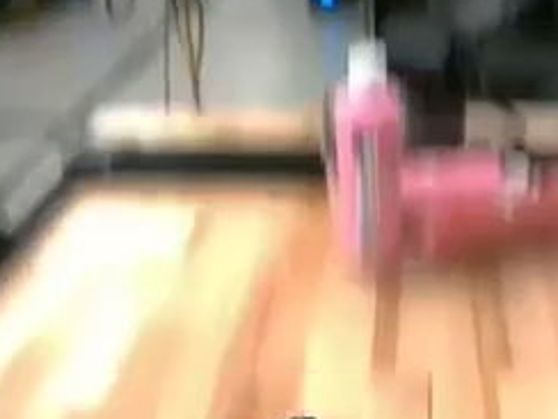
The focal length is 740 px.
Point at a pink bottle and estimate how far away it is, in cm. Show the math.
Pixel: (364, 163)
Edge pixels: (330, 155), (401, 157)
Span in pixels = sqrt((401 - 330)^2 + (157 - 155)^2) = 71 px
Physical span: about 5.3 cm
Distance = focal length * physical span / span in pixels = 740 * 5.3 / 71 = 55.2 cm
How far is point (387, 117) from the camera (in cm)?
52.7
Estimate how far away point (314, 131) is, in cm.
82.1
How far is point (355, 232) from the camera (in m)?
0.59
